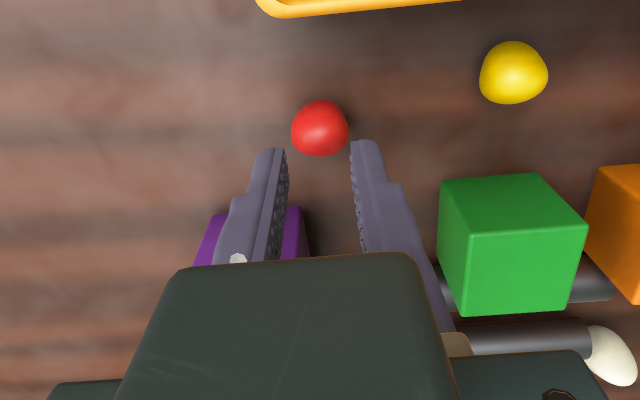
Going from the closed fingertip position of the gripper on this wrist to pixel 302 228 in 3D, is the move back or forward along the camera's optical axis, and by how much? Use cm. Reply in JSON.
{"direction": "forward", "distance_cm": 4.8}

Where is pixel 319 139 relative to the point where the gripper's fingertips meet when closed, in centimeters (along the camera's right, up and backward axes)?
(0.0, 1.1, -0.8)

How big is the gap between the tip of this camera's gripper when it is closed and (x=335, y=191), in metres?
0.053

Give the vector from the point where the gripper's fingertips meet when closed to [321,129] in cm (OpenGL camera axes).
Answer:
(0.1, 1.5, -0.7)

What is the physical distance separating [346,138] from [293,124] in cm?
2.4

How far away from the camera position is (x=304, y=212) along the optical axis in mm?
226

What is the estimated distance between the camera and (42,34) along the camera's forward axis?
179mm

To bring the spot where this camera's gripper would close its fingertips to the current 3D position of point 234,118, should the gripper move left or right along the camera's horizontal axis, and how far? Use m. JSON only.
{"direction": "left", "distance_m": 0.041}

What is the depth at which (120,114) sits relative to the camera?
0.646 ft

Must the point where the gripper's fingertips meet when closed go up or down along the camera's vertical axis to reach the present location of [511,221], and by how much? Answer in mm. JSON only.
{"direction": "down", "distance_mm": 24}

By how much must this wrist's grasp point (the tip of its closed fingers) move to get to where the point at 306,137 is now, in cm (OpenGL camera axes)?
(-0.5, 1.2, -0.9)

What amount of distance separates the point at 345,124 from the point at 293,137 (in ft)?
0.078

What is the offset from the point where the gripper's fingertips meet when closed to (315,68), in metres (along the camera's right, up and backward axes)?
(-0.002, 0.044, -0.018)

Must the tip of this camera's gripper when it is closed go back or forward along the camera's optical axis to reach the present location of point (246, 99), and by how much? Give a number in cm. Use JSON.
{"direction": "forward", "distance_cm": 2.6}

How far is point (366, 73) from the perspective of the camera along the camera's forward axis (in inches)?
7.39

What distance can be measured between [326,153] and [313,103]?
0.075 feet

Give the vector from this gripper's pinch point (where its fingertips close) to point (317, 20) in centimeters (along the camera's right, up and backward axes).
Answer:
(-0.1, 6.1, -0.8)

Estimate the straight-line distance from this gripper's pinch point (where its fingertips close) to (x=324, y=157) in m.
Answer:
0.042

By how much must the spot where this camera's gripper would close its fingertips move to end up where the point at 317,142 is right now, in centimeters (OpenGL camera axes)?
(-0.1, 0.9, -0.9)

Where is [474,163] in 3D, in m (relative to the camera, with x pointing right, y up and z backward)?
(0.079, 0.019, -0.211)
